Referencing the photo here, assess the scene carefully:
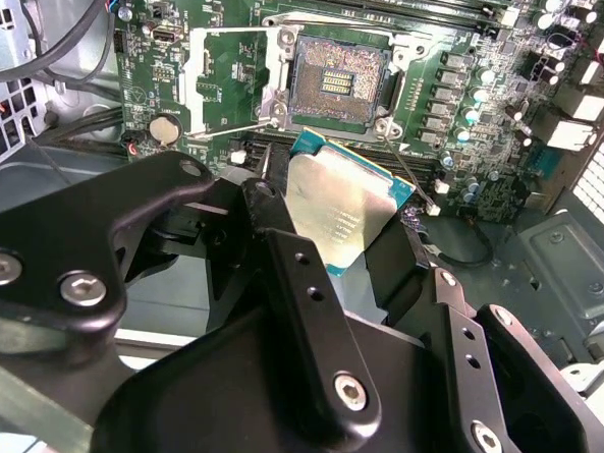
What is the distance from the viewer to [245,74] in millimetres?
261

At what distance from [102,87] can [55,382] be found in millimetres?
280

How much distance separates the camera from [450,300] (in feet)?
0.356

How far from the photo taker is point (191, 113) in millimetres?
278

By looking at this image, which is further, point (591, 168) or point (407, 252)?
point (591, 168)

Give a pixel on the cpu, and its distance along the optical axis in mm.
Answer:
(344,216), 144 mm

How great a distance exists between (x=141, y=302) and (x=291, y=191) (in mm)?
112

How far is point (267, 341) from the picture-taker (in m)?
0.074

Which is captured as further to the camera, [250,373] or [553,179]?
[553,179]

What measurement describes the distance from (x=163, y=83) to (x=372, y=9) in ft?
0.465

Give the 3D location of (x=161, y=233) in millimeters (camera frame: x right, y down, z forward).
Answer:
(-37, 2, 105)

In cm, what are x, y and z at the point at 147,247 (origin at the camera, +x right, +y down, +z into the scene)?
(-4.0, 0.6, 10.6)

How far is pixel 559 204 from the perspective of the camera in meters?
0.270

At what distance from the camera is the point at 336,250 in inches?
6.02

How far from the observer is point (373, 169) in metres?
0.137

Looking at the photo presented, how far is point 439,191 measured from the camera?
287mm

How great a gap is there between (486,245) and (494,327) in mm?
210

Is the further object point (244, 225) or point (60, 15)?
point (60, 15)
